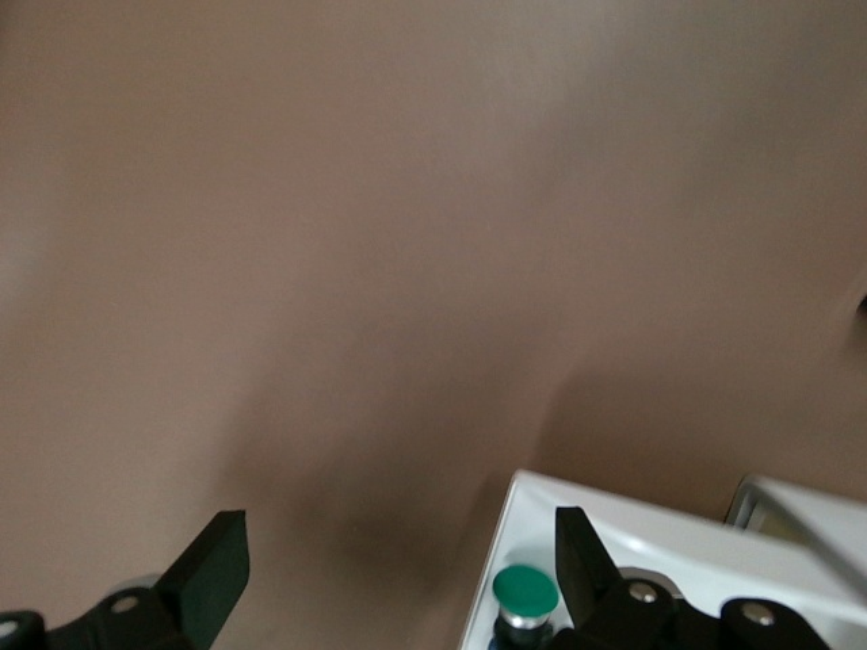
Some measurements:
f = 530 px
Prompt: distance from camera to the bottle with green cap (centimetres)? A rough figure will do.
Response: 30

